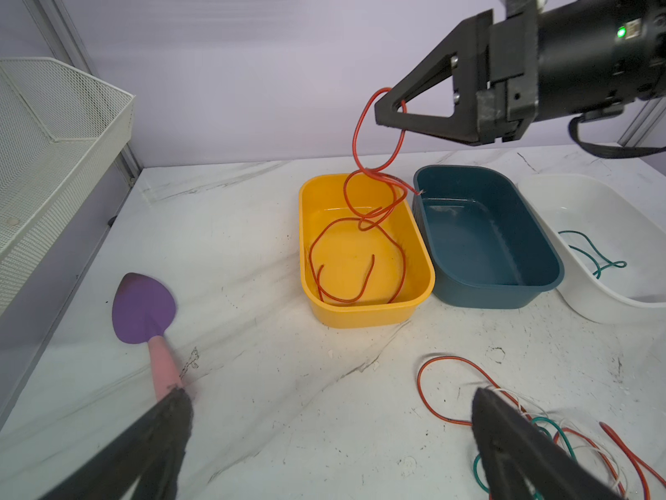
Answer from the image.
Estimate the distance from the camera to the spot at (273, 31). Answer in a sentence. It's 48.3 centimeters away.
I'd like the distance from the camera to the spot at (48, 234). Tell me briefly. Maybe 26.0 centimeters.
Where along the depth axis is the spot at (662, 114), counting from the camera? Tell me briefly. About 64.6 centimeters.
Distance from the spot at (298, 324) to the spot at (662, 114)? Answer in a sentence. It's about 94.4 centimeters.
